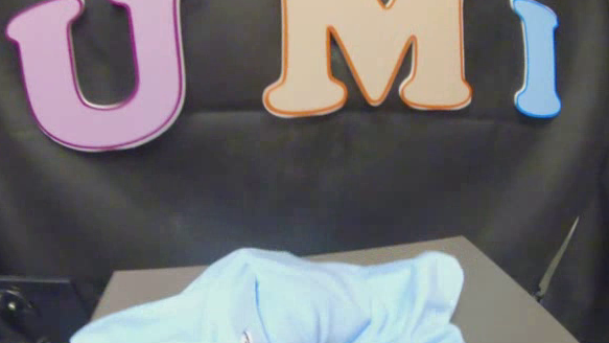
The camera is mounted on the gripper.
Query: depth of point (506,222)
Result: About 57 cm
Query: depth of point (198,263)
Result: About 45 cm
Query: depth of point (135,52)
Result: About 34 cm
